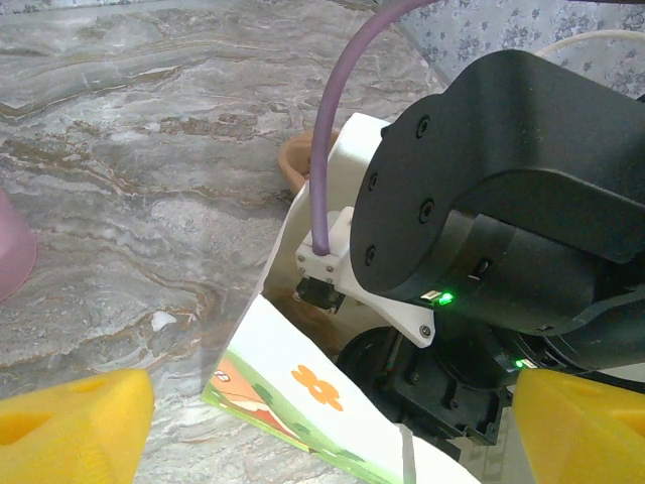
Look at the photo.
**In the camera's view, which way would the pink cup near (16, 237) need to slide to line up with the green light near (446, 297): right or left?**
right

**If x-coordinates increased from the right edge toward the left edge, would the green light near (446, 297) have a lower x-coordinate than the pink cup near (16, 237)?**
yes

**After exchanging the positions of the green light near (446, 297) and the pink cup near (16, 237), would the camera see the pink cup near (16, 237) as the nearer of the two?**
yes

